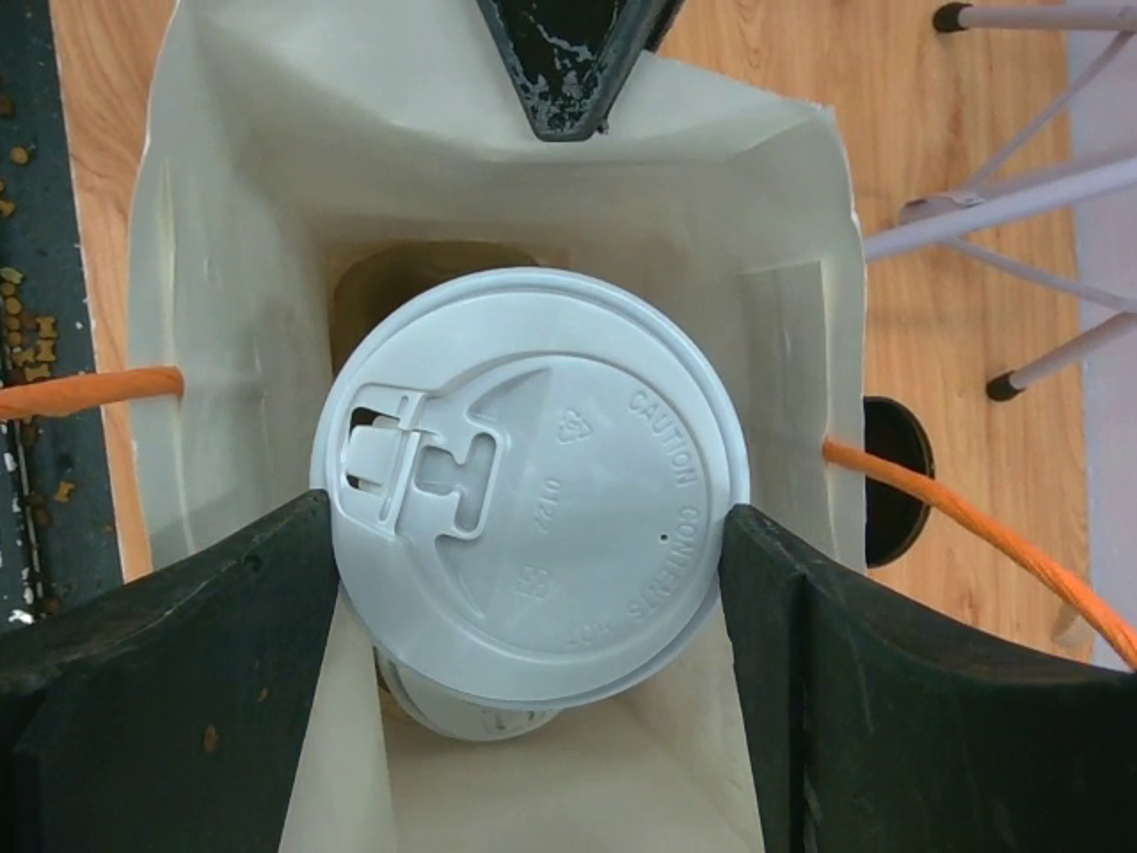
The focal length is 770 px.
Width-wise, the lidded coffee cup seen at (526,480) comes in at 7.9 cm.
In this image, the depth of the lidded coffee cup seen at (526,480) is roughly 14.6 cm.
